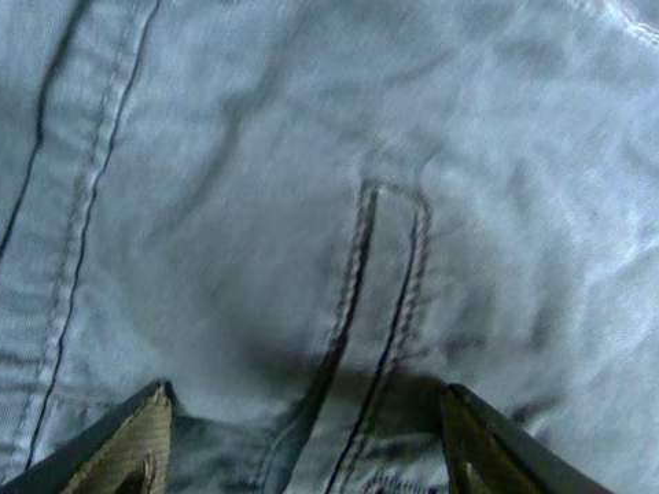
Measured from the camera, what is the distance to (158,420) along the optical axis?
8.6 centimetres

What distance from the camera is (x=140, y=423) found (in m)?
0.077

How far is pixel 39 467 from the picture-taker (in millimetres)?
59

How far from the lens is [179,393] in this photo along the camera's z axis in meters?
0.109

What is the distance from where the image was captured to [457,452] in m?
0.087

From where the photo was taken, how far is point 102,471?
6.3 centimetres

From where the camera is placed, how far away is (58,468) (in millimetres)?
58

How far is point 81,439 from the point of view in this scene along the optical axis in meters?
0.066
